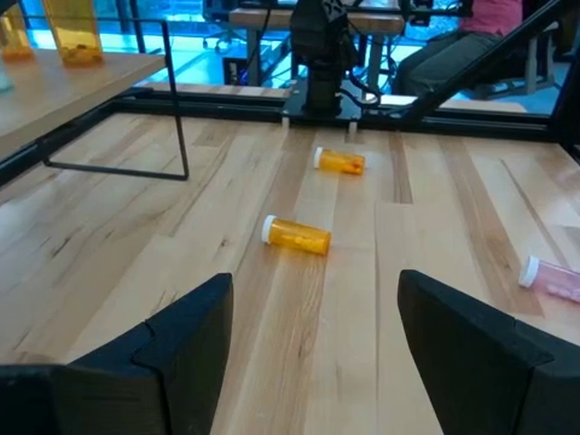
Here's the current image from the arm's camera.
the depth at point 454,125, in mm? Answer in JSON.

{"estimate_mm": 612}

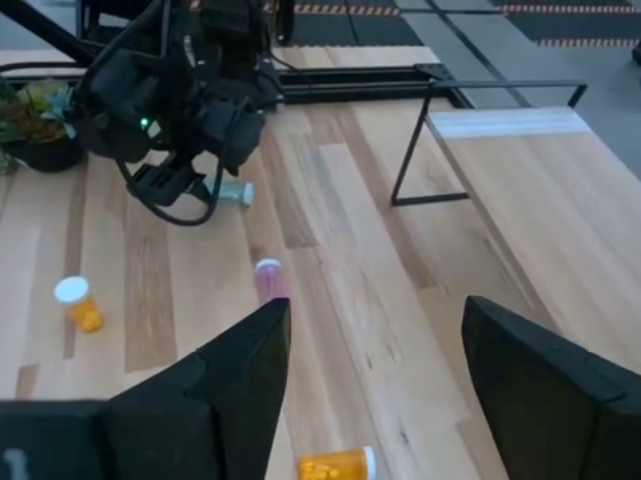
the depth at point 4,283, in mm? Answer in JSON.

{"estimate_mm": 447}

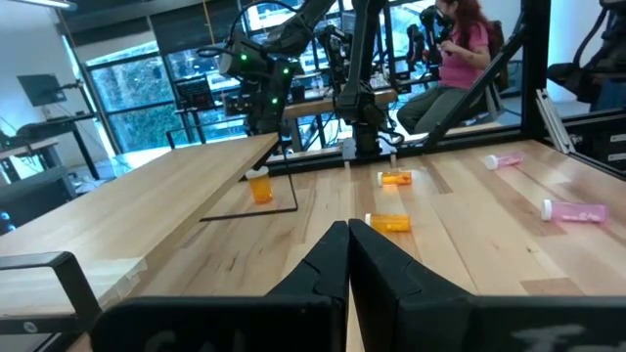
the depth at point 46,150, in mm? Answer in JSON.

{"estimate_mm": 3379}

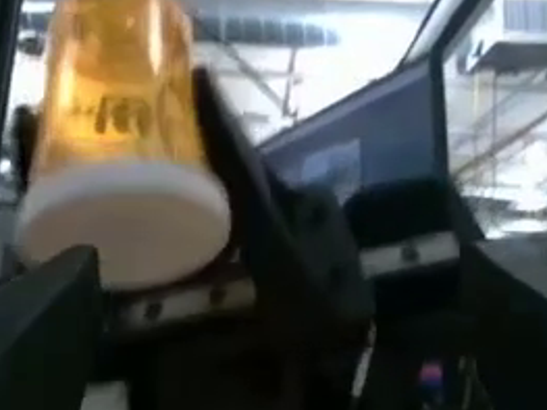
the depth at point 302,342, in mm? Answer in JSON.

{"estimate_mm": 192}

